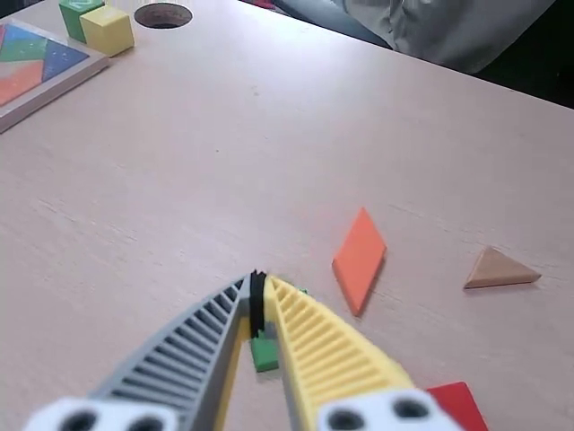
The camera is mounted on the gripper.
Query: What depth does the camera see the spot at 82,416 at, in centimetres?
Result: 7.0 cm
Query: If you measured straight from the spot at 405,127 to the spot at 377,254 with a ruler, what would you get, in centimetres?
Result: 13.8 cm
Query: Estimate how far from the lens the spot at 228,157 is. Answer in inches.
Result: 11.5 in
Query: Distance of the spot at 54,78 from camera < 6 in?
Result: no
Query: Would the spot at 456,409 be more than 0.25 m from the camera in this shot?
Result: no
